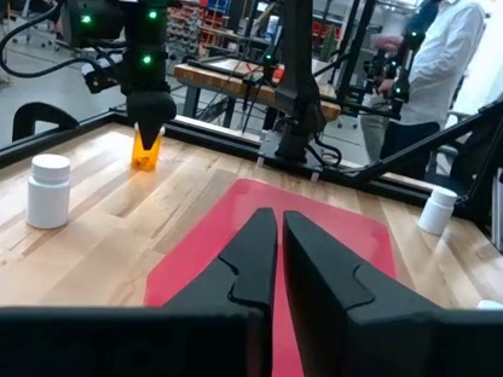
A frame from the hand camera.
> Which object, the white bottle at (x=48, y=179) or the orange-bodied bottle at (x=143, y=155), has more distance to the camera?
orange-bodied bottle
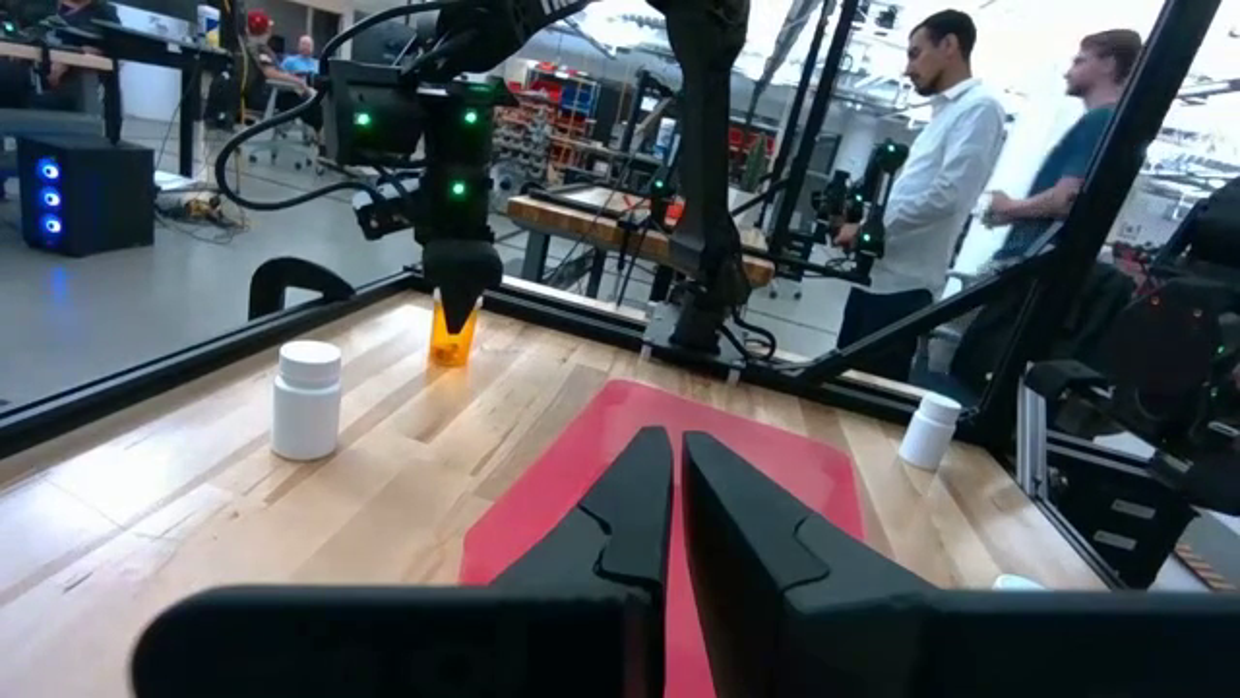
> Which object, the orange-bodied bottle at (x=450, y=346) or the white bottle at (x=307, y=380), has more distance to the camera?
orange-bodied bottle
